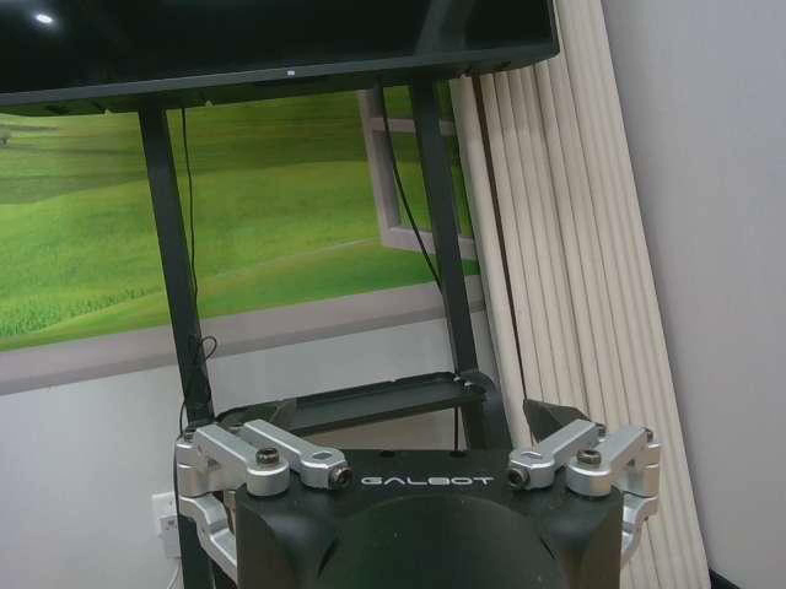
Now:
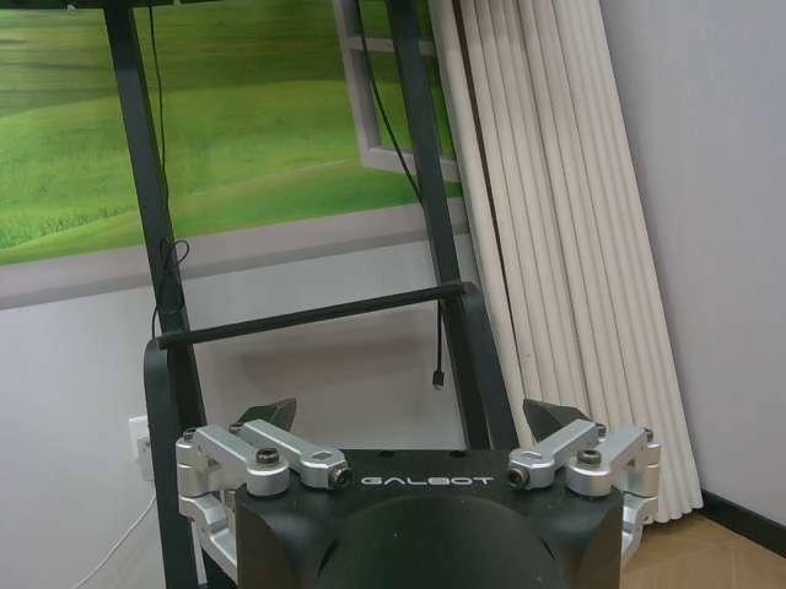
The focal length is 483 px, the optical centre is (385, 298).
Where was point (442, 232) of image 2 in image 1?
[461, 321]
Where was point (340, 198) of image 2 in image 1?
[360, 276]
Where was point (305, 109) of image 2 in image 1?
[327, 190]
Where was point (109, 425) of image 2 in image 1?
[134, 501]
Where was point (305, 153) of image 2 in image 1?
[326, 233]
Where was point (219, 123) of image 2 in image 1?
[243, 204]
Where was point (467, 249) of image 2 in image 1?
[483, 327]
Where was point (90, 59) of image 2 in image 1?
[120, 144]
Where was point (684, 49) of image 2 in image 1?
[701, 150]
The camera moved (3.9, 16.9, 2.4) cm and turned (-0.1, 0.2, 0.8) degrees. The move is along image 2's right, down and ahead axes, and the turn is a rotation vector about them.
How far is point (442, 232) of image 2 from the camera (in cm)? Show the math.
Same point in image 1: (461, 321)
Lens distortion: small
Without the rotation = (461, 321) rotated by (0.1, -0.2, -0.8) degrees = (460, 319)
Shift in y = 319 − 232 = 87 px
Pixels from centre = 319 − 298 = 21 px
Depth = (focal length × move down − pixels from centre × move ahead) / shift = (483 × 16.9 − 21 × 2.4) / 87 = (8162.7 − 50.4) / 87 = 8112.3 / 87 = 93.2 cm
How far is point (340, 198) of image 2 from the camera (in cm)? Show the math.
Same point in image 1: (360, 276)
Lens distortion: small
Without the rotation = (360, 276) rotated by (0.1, -0.2, -0.8) degrees = (358, 276)
Shift in y = 276 − 198 = 78 px
Pixels from centre = 276 − 298 = -22 px
Depth = (focal length × move down − pixels from centre × move ahead) / shift = (483 × 16.9 − (-22) × 2.4) / 78 = (8162.7 − (-52.8)) / 78 = 8215.5 / 78 = 105.3 cm
